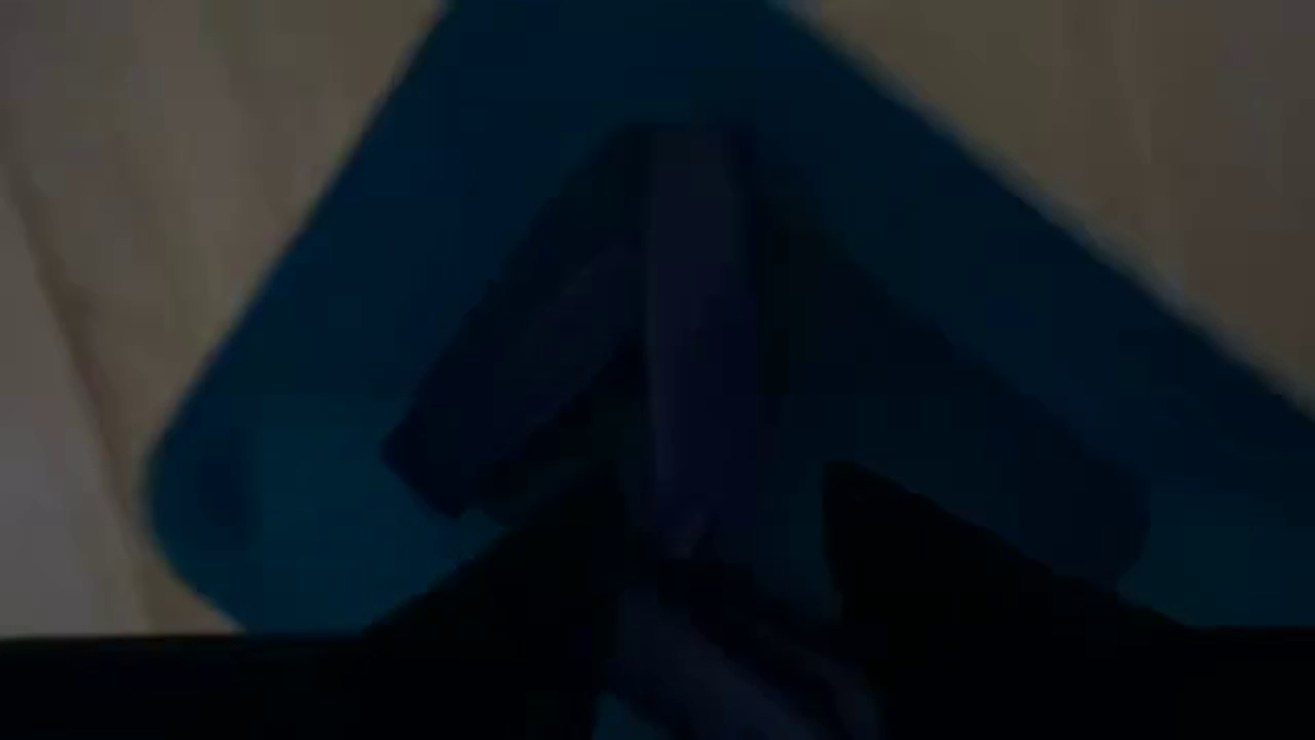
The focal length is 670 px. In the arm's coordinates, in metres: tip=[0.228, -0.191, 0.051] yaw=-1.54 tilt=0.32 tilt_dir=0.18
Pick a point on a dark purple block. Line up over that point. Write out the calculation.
Dark purple block: at (691, 338)
Going straight down, the gripper lands at: (715, 445)
Offset right in the image ≈ -0.005 m
Offset up in the image ≈ 0.025 m
Image right, in the arm's axes = (cos(yaw), sin(yaw)) = (cos(-1.54), sin(-1.54)) = (0.031, -1.000)
Image up, in the arm's axes = (-sin(yaw), cos(yaw)) = (1.000, 0.031)
Move = offset right × image right + offset up × image up = -0.005 × (0.031, -1.000) + 0.025 × (1.000, 0.031) = (0.025, 0.006) m
Target = tip + move = (0.228, -0.191) + (0.025, 0.006) = (0.253, -0.185) m
Length of the move = √(0.025² + 0.006²) = 0.026 m
Already lined up (within 0.02 m)? 0.026 ≥ 0.02, so no
